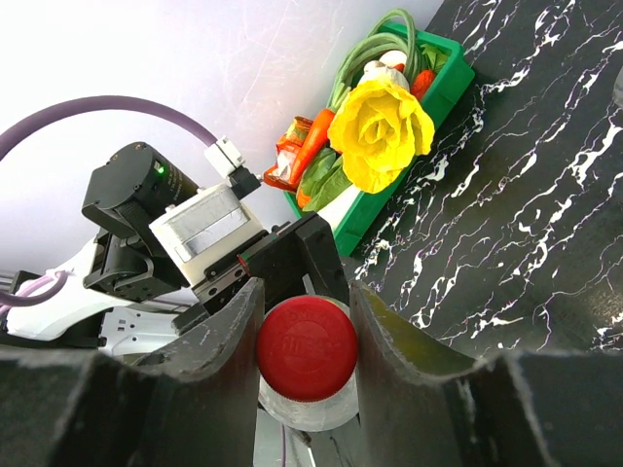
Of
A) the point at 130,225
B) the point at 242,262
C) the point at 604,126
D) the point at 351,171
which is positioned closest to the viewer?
the point at 242,262

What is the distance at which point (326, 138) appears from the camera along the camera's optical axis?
671mm

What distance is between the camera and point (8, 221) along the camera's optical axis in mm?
707

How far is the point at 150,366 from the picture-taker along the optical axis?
0.07 m

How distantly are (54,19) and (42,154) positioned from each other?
0.22 metres

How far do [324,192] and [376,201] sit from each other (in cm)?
9.5

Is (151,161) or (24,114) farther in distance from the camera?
(24,114)

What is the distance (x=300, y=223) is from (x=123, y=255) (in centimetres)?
15.6

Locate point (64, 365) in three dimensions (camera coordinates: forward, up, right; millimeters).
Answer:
(34, -12, -23)

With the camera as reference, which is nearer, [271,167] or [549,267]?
[549,267]

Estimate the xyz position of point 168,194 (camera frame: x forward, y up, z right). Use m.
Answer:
(0.258, 0.029, -0.099)

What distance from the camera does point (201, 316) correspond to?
242 millimetres

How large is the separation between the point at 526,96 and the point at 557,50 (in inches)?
2.32

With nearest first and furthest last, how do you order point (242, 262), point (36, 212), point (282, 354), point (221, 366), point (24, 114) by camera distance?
point (221, 366), point (282, 354), point (242, 262), point (24, 114), point (36, 212)

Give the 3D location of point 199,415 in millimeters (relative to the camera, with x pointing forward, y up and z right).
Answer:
(60, -28, -18)

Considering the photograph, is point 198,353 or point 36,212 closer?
point 198,353

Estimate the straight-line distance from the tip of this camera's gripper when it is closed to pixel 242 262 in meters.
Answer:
0.10

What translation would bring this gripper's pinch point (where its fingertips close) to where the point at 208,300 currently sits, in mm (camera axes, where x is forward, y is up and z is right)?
(89, -20, -65)

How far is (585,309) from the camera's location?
14.00 inches

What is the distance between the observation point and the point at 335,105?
660 millimetres

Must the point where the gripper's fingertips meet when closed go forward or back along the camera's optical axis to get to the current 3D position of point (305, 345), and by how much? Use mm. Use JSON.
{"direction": "back", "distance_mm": 35}

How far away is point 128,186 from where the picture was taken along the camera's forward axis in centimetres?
24.8

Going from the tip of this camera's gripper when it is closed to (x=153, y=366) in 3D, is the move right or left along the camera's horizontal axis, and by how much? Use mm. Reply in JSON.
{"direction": "left", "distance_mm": 27}

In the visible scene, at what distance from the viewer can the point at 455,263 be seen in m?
0.49

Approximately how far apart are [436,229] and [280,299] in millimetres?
323

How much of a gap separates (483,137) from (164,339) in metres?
0.56

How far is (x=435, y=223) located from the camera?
531mm
